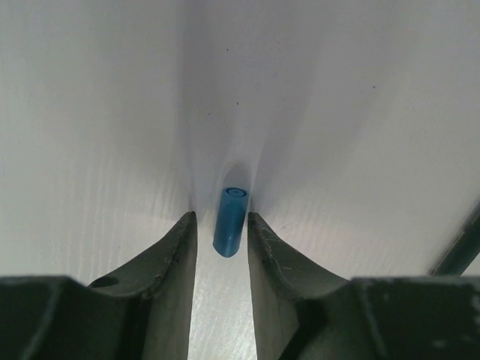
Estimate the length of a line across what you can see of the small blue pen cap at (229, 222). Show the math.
Real span ≈ 3.3 cm
Opposite edges: (223, 255), (236, 188)
Apparent span = √((236 - 223)² + (255 - 188)²) = 68 px
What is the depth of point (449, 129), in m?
0.132
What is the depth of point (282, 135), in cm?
13.5
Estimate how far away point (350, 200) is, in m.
0.146
